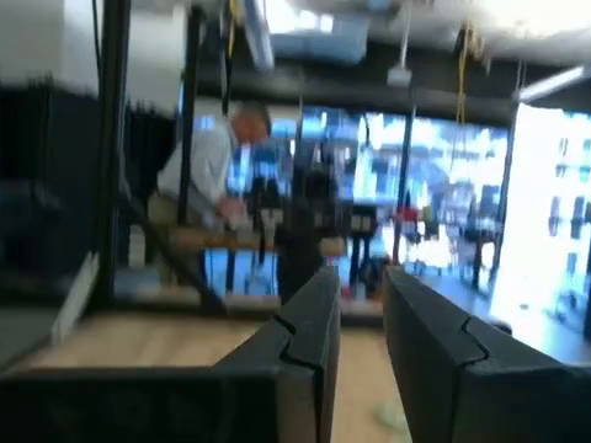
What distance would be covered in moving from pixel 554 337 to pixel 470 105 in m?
2.439

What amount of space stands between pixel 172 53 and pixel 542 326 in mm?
3824

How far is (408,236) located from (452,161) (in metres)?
0.931

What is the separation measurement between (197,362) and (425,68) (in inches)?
167.41

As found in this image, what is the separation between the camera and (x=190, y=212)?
80.33 inches

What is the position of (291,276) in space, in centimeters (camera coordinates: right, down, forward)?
(-0.6, 9.8, 72.6)

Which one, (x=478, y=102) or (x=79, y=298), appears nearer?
(x=79, y=298)

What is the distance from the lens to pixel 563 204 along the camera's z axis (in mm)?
4071

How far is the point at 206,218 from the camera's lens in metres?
2.080

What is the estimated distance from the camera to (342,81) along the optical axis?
416.0 cm

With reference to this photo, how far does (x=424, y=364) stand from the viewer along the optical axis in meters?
0.073

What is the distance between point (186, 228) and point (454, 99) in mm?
3338

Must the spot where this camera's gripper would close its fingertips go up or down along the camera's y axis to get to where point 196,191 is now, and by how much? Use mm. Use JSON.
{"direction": "up", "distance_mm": 171}

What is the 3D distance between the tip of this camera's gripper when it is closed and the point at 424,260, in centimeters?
429.0

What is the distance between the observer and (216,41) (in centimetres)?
336.9

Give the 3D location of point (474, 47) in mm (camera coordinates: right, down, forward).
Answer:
(1870, -1820, 4007)

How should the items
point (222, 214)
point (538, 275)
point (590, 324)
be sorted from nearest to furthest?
1. point (222, 214)
2. point (590, 324)
3. point (538, 275)

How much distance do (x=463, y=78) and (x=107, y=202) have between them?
167.45 inches

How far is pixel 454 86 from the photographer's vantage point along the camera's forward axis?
411.8cm

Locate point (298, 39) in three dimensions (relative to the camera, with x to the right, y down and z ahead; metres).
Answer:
(0.037, -1.805, 3.981)

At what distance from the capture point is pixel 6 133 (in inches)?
78.94

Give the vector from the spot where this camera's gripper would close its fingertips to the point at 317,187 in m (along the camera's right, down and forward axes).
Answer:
(0.016, -0.073, 0.542)

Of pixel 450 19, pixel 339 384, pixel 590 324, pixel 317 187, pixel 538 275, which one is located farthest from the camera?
pixel 538 275

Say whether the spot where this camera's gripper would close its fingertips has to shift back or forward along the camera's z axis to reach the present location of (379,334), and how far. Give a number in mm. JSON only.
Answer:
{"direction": "forward", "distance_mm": 654}

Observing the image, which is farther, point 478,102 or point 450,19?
point 478,102

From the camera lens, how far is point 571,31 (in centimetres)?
356.9

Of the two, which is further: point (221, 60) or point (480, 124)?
point (480, 124)
